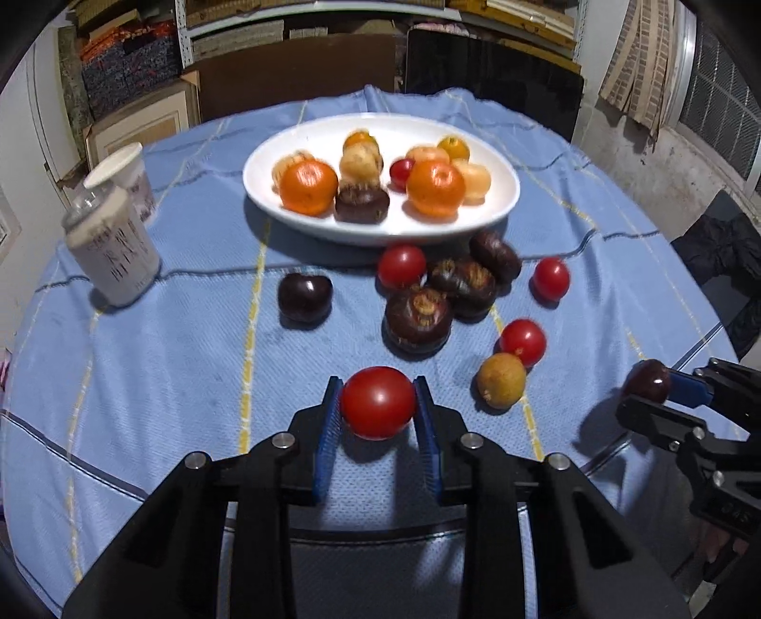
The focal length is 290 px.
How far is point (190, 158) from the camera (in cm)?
32.7
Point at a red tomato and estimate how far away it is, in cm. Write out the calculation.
Pixel: (379, 396)
Edge pixels: (349, 425), (407, 378)
Size in pixels = sqrt((407 - 349)^2 + (425 - 378)^2) = 75 px
True size ≈ 2.8 cm
Distance from the camera = focal length * true size / size in pixels = 290 * 2.8 / 75 = 10.8 cm
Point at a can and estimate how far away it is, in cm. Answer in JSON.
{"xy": [136, 263], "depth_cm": 16.4}
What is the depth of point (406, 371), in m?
0.159
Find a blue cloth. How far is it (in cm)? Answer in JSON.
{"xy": [196, 379], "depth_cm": 14.8}
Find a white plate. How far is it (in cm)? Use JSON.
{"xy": [397, 132], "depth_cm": 31.5}
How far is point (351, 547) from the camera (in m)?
0.104
